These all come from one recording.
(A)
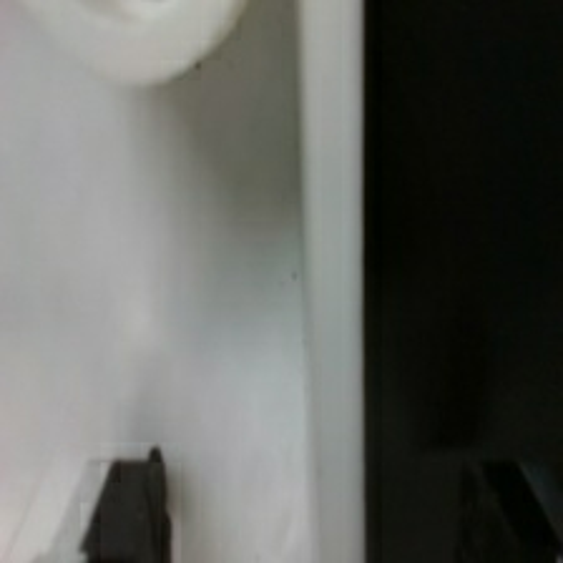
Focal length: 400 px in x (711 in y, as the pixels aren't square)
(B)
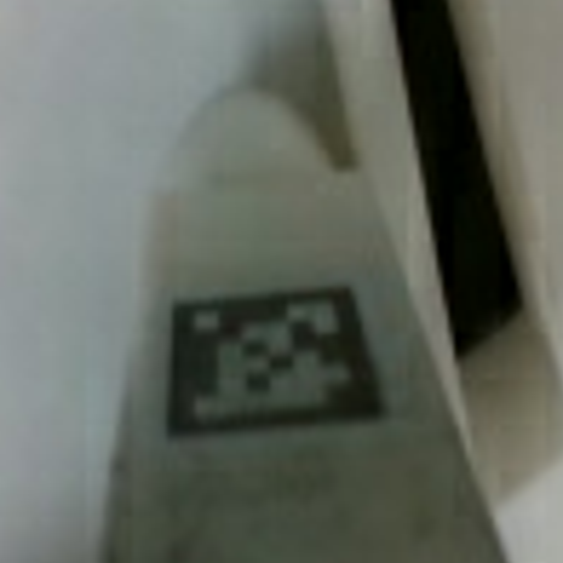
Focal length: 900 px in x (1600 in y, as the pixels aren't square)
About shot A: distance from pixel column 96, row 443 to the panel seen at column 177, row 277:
2.8 cm
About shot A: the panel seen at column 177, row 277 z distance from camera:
7.9 cm
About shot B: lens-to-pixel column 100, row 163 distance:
14.7 cm
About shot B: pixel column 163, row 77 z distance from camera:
14.5 cm
